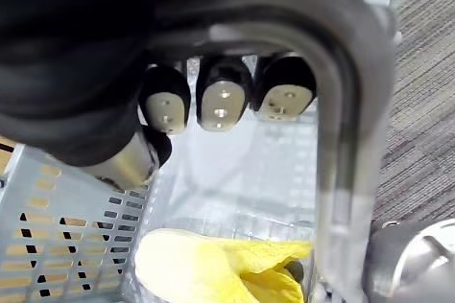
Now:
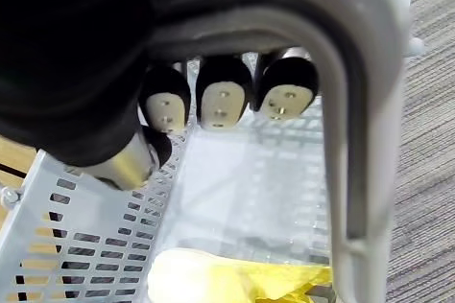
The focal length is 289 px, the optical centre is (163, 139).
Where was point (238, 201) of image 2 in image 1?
[265, 141]
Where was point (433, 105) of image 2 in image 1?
[443, 34]
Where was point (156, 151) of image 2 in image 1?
on the gripper
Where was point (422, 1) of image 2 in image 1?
out of view
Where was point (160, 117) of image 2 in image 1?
on the gripper
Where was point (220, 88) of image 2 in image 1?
on the gripper
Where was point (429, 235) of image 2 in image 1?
[454, 160]
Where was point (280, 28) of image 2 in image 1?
on the gripper
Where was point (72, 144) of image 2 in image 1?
on the gripper
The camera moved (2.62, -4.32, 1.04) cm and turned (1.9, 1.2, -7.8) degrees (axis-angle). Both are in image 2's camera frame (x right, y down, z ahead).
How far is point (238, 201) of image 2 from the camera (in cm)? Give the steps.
In image 1: (265, 141)
Lens distortion: small
With the camera's turn undone = (265, 141) rotated by (-1.9, -1.2, 7.8) degrees = (257, 164)
Disparity in y = 164 - 201 = -37 px
Pixels from centre = 164 - 139 = 25 px
Depth = (focal length · move down - pixels from centre · move ahead) / disparity = (289 · (-4.32) - 25 · 1.04) / (-37) = (-1248.48 - 26) / (-37) = -1274.48 / (-37) = 34.4 cm
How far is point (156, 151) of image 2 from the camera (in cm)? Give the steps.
In image 1: it moves with the camera, so can't triangulate
Depth by eye ≈ 11.3 cm
